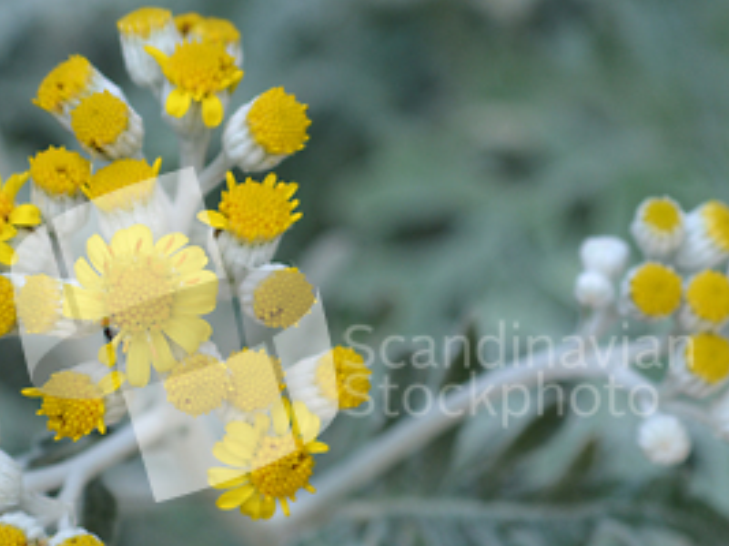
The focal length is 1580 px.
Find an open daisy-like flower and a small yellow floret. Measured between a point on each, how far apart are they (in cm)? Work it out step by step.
Open daisy-like flower: pixel (146, 298), depth ~ 13.4 cm
Small yellow floret: pixel (255, 208), depth ~ 13.8 cm
Gap across the image ~ 1.2 cm
Depth gap = 13.8 - 13.4 = 0.4 cm
Distance = sqrt(gap across the image**2 + depth gap**2) = sqrt(1.2**2 + 0.4**2) = 1.3 cm
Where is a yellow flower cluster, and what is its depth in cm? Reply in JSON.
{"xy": [113, 304], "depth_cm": 13.4}
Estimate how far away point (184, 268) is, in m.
0.135
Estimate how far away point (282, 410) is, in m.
0.138
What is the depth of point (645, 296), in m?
0.152
